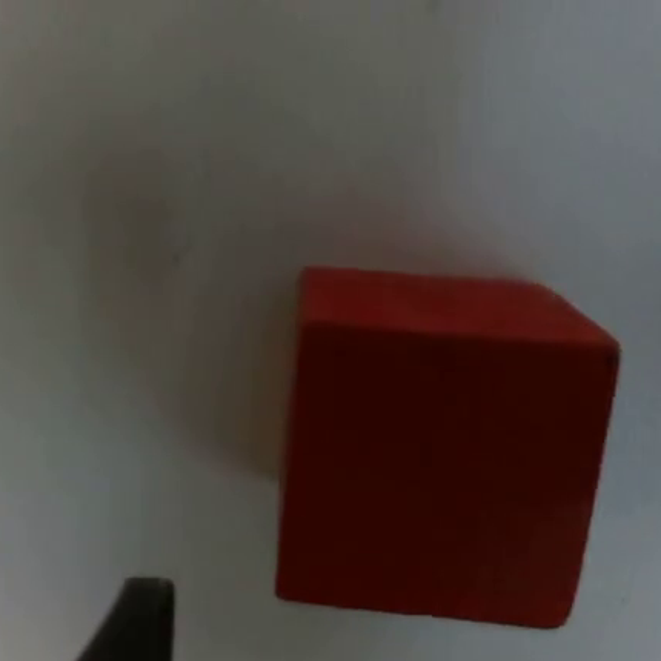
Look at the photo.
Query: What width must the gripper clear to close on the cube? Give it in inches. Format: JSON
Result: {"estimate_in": 2.0}
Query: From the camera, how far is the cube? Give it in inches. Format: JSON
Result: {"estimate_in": 6.0}
